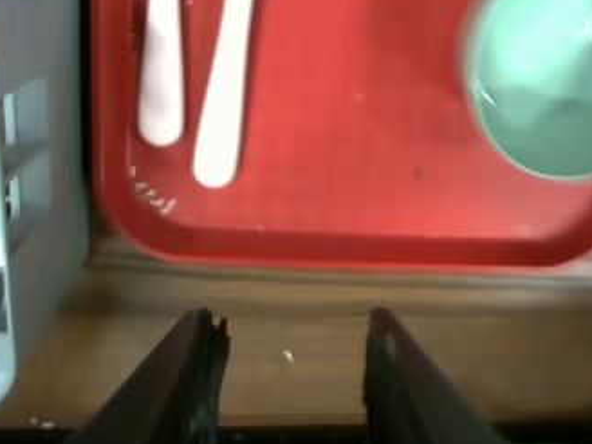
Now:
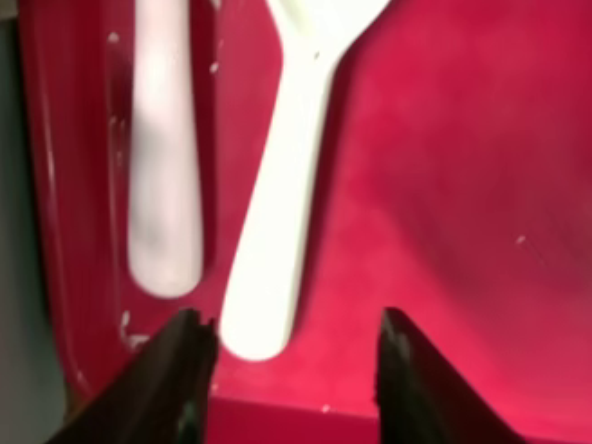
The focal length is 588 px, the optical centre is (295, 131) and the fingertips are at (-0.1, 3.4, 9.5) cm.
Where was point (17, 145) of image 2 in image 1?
[79, 49]
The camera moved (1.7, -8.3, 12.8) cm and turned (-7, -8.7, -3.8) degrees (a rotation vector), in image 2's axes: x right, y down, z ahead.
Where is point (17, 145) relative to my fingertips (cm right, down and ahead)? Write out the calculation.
Same point in image 1: (79, 49)
Lens distortion: small
Without the rotation = (79, 49) rotated by (7, 8.7, 3.8) degrees = (180, -32)
Disparity in y = -32 - 145 = -177 px
Pixels from centre = -32 - 131 = -163 px
Depth = (focal length * move down - pixels from centre * move ahead) / disparity = (588 * (-8.3) - (-163) * 12.8) / (-177) = (-4880.4 - (-2086.4)) / (-177) = -2794 / (-177) = 15.8 cm
Right of the camera = (x - centre x) * depth / focal length = (17 - 295) * 15.8 / 588 = -7.5 cm
Down from the camera = (y - centre y) * depth / focal length = (145 - 131) * 15.8 / 588 = 0.4 cm
Offset = (right, down, depth) - fingertips = (-7.5, 0.4, 15.8) - (-0.1, 3.4, 9.5) = (-7.4, -3.0, 6.3) cm
Between the fingers? no
